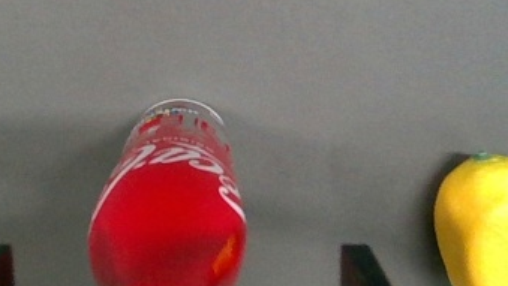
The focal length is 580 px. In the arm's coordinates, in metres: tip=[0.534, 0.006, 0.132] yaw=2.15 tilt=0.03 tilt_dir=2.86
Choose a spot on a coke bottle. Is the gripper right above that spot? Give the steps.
Coke bottle: pixel (167, 226)
Spot straight below the gripper: (170, 257)
Gap right in the picture ≈ -0.001 m
Gap up in the picture ≈ 0.006 m
Picture right, in the arm's axes = (cos(yaw), sin(yaw)) = (cos(2.15), sin(2.15)) = (-0.547, 0.837)
Picture up, in the arm's axes = (-sin(yaw), cos(yaw)) = (-0.837, -0.547)
Move = gap right × picture right + gap up × picture up = -0.001 × (-0.547, 0.837) + 0.006 × (-0.837, -0.547) = (-0.004, -0.004) m
New position = tip + move = (0.534, 0.006) + (-0.004, -0.004) = (0.530, 0.002) m
Distance to move = √((-0.004)² + (-0.004)²) = 0.006 m
Lined up (within 0.02 m)? 0.006 < 0.02, so yes
